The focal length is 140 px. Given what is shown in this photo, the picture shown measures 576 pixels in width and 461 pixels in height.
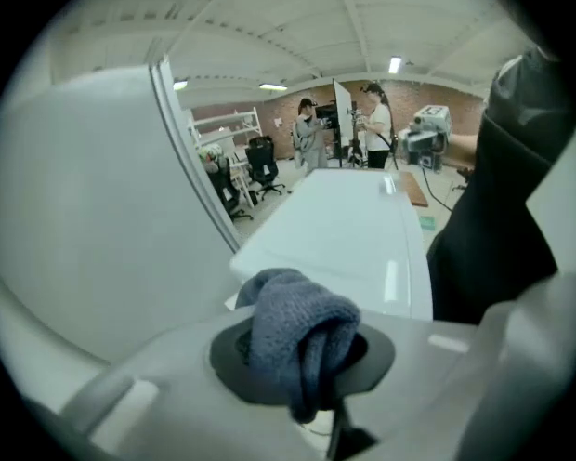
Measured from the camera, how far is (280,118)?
3.94 meters

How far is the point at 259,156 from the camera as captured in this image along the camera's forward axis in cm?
210.8

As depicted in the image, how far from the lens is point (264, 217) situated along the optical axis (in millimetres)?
2165

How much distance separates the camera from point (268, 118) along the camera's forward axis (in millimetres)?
4033

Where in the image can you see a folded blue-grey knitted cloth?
(300,335)
